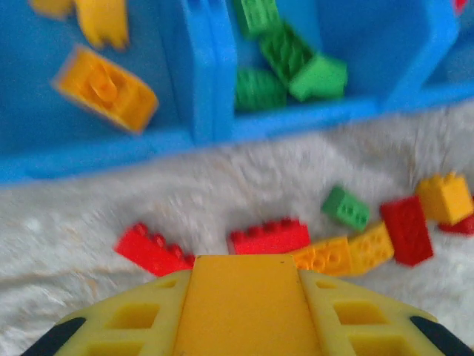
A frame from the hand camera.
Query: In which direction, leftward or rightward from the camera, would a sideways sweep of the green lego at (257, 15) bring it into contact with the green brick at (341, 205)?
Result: rightward
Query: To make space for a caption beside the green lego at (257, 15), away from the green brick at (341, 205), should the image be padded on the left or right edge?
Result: left
